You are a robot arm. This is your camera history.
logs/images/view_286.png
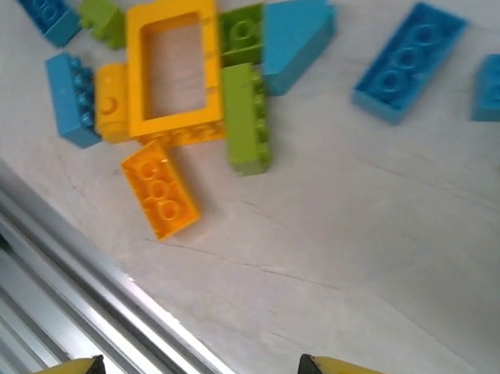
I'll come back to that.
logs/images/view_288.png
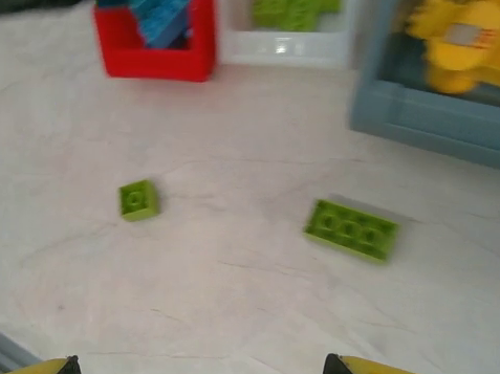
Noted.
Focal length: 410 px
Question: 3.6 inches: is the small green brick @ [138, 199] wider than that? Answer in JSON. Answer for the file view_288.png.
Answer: {"result": false}

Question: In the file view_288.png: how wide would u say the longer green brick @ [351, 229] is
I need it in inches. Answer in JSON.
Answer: {"result_in": 1.3}

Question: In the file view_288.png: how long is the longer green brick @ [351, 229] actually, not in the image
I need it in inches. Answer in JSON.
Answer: {"result_in": 2.5}

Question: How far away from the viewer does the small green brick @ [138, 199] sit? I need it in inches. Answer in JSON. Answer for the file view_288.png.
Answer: {"result_in": 15.7}

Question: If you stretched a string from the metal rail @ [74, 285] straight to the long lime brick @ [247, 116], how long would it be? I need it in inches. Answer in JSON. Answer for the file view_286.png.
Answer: {"result_in": 6.9}

